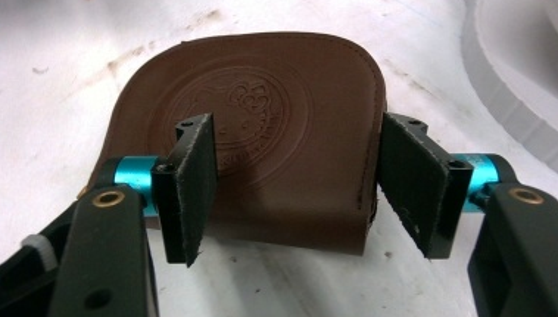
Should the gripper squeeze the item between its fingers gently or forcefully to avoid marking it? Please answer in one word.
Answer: Gently
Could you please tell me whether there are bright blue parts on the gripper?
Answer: Yes, on both sides
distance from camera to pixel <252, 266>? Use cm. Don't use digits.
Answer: eleven centimetres
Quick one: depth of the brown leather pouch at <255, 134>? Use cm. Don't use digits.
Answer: ten centimetres
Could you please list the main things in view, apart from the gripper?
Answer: Brown leather-like pouch, white round-edged object, white surface
